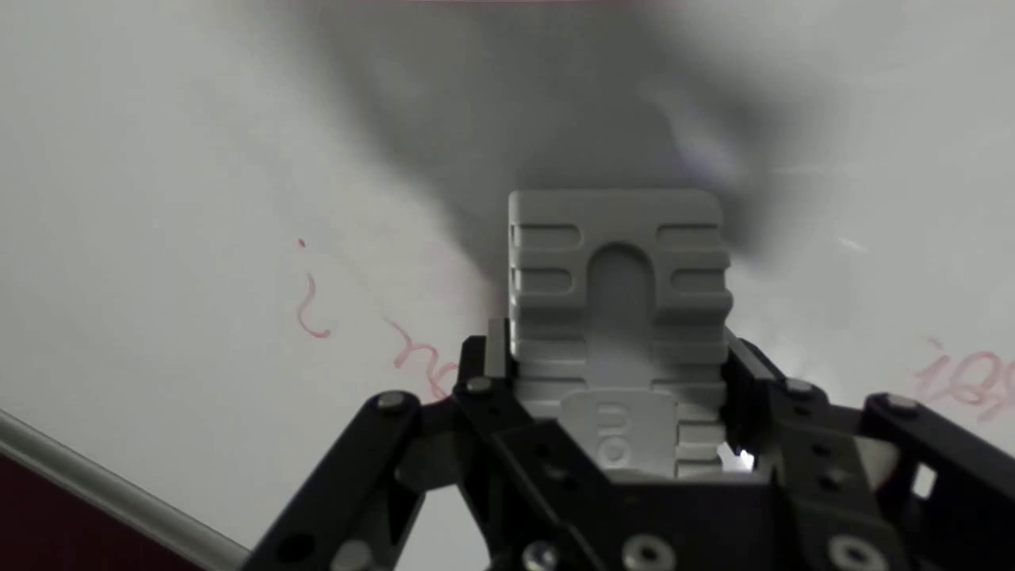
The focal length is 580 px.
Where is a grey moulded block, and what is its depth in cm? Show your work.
Pixel: (622, 300)
Opposite edges: (510, 333), (725, 333)
Span in pixels = 725 - 510 = 215 px
Physical span ≈ 5.5 cm
Distance = focal length · physical span / span in pixels = 580 · 5.5 / 215 = 14.8 cm
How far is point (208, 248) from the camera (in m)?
0.22
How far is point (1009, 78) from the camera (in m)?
0.15
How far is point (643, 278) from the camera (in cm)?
14.9
